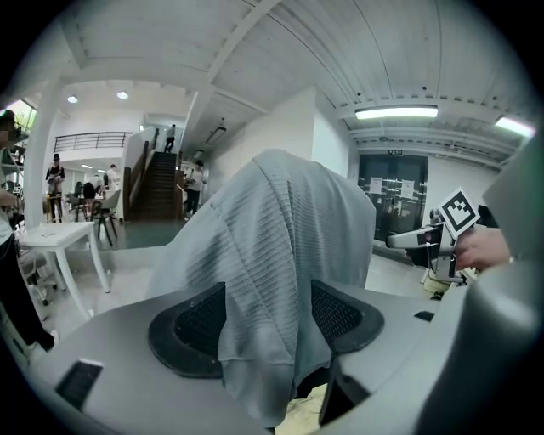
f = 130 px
Find the distance between the surface at (379, 244) and the camera.
Options: 293 cm | 63 cm | 106 cm | 176 cm
293 cm

Does the surface at (273, 101) or the surface at (165, 181) sit farther from the camera?
Options: the surface at (273, 101) | the surface at (165, 181)
the surface at (165, 181)

i need the depth for the surface at (241, 149)
Options: 513 cm | 295 cm
295 cm

Any idea how far the surface at (273, 101) is from the surface at (379, 244)?
Options: 428 cm | 208 cm
428 cm

Not the pixel distance, the real one: how far is the surface at (212, 133) from the surface at (234, 139)?
Options: 280 cm | 175 cm | 69 cm | 110 cm
69 cm

Is the surface at (234, 139) nearer to the camera than the surface at (371, 282), or the other way round?
Options: the surface at (371, 282) | the surface at (234, 139)
the surface at (371, 282)

